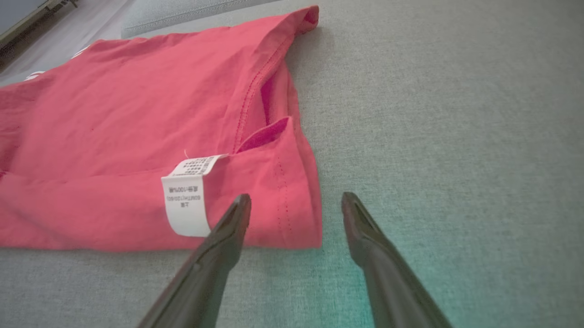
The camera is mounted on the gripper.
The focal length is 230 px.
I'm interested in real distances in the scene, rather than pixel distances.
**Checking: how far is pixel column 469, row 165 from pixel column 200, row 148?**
Best guess: 178mm.

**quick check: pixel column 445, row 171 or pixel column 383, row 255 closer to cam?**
Pixel column 383, row 255 sits closer.

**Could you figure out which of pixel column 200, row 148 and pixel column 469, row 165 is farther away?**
Pixel column 200, row 148, I'd say.

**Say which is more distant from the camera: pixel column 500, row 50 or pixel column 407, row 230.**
My answer is pixel column 500, row 50.

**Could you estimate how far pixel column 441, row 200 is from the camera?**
Roughly 128mm.

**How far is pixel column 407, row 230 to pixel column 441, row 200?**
That's roughly 28mm.

